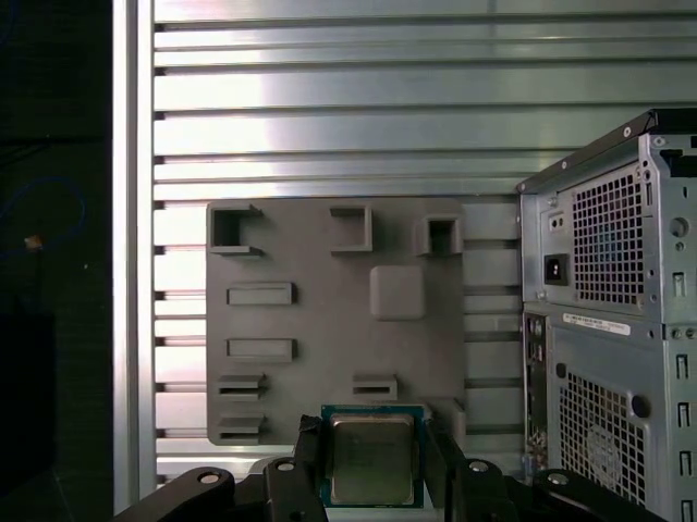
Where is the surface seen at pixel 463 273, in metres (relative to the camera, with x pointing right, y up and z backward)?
(0.100, -0.004, -0.372)

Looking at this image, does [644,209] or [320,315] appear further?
[320,315]

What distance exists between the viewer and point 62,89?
4.106 feet

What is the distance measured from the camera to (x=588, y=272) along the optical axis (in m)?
0.286

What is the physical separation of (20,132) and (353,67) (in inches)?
51.97

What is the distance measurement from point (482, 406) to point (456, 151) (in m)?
0.221

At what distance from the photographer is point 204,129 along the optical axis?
14.98 inches

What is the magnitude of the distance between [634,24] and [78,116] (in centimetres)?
137.5

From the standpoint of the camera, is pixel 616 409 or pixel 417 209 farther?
pixel 417 209

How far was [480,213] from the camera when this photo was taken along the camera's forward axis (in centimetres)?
37.3

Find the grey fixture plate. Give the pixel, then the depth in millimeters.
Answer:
(328, 327), 365 millimeters

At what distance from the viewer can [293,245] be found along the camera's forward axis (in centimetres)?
36.8

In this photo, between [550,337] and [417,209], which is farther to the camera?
[417,209]

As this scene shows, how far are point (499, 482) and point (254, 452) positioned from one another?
31.6cm

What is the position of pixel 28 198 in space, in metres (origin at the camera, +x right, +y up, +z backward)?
(-0.931, 0.206, -1.250)

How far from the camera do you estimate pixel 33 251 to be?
124.6cm

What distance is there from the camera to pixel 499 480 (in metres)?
0.098

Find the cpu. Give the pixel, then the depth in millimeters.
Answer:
[370, 460], 148 millimeters

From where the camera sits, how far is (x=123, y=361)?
1.233 ft
